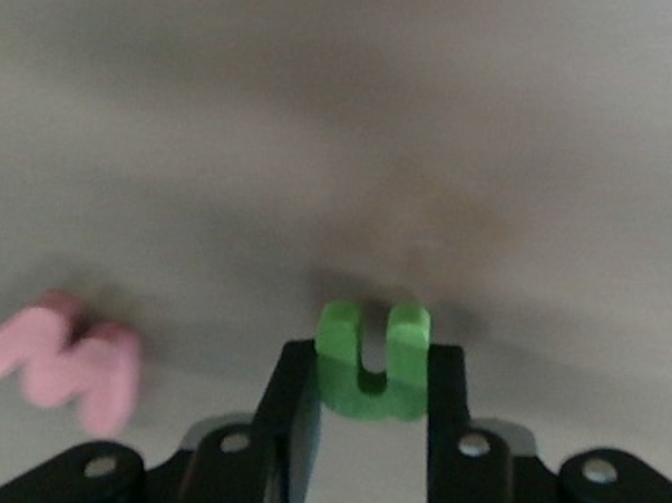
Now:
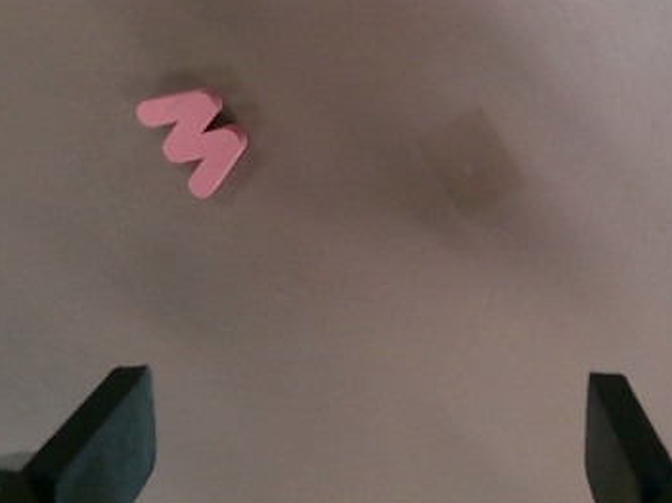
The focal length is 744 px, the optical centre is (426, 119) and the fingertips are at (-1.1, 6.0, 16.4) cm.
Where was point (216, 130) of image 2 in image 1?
[78, 345]
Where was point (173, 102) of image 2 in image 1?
[5, 336]
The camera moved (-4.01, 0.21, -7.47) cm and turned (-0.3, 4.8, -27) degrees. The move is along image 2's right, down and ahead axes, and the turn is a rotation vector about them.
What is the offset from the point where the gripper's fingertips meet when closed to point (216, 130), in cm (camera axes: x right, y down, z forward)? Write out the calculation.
Match in image 1: (78, 345)
Lens distortion: small
With the camera's turn undone = (78, 345) rotated by (0.3, -4.8, 27) degrees = (-67, 146)
Disparity in x = -67 - 216 = -283 px
Pixels from centre = -67 - 426 = -493 px
Depth = (focal length × move right - pixels from centre × move ahead) / disparity = (744 × (-4.01) - (-493) × (-7.47)) / (-283) = (-2983.44 - 3682.71) / (-283) = -6666.15 / (-283) = 23.6 cm
Right of the camera = (x - centre x) × depth / focal length = (216 - 426) × 23.6 / 744 = -6.7 cm
Down from the camera = (y - centre y) × depth / focal length = (130 - 119) × 23.6 / 744 = 0.3 cm
Offset = (right, down, depth) - fingertips = (-6.7, 0.3, 23.6) - (-1.1, 6.0, 16.4) = (-5.6, -5.7, 7.2) cm
Between the fingers? no
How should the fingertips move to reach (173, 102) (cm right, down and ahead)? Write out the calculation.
Match in image 1: (5, 336)
Lens distortion: small
With the camera's turn undone = (5, 336) rotated by (0.3, -4.8, 27) degrees = (-135, 103)
Disparity in x = -135 - 173 = -308 px
Pixels from centre = -135 - 426 = -561 px
Depth = (focal length × move right - pixels from centre × move ahead) / disparity = (744 × (-4.01) - (-561) × (-7.47)) / (-308) = (-2983.44 - 4190.67) / (-308) = -7174.11 / (-308) = 23.3 cm
Right of the camera = (x - centre x) × depth / focal length = (173 - 426) × 23.3 / 744 = -7.9 cm
Down from the camera = (y - centre y) × depth / focal length = (102 - 119) × 23.3 / 744 = -0.5 cm
Offset = (right, down, depth) - fingertips = (-7.9, -0.5, 23.3) - (-1.1, 6.0, 16.4) = (-6.8, -6.5, 6.9) cm
Between the fingers? no
